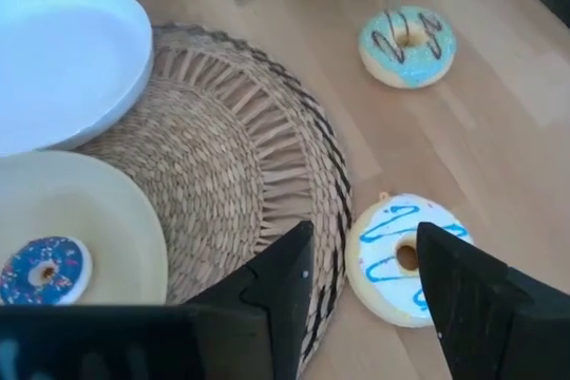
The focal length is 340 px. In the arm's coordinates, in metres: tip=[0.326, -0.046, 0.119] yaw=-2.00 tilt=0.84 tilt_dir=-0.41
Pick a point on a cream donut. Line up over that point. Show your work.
Cream donut: pixel (383, 274)
Going straight down, the gripper lands at: (352, 310)
Error right in the picture ≈ 0.017 m
Error up in the picture ≈ 0.016 m
Picture right, in the arm's axes = (cos(yaw), sin(yaw)) = (cos(-2.00), sin(-2.00)) = (-0.416, -0.909)
Picture up, in the arm's axes = (-sin(yaw), cos(yaw)) = (0.909, -0.416)
Move = error right · picture right + error up · picture up = 0.017 · (-0.416, -0.909) + 0.016 · (0.909, -0.416) = (0.007, -0.022) m
New position = tip + move = (0.326, -0.046) + (0.007, -0.022) = (0.333, -0.068) m
Distance to move = √(0.007² + (-0.022)²) = 0.023 m
Lined up already (within 0.02 m)? 0.023 ≥ 0.02, so no
